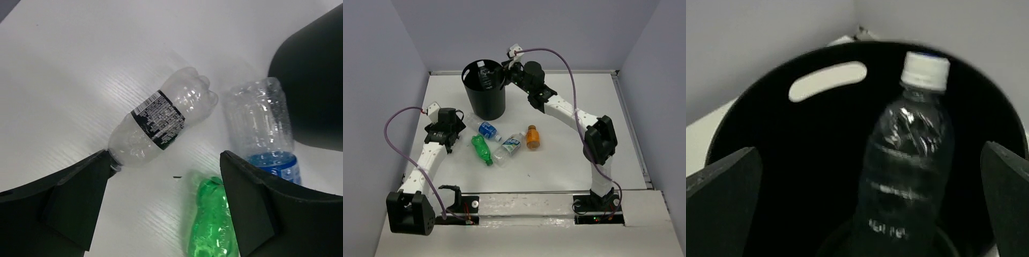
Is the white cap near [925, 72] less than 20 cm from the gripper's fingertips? Yep
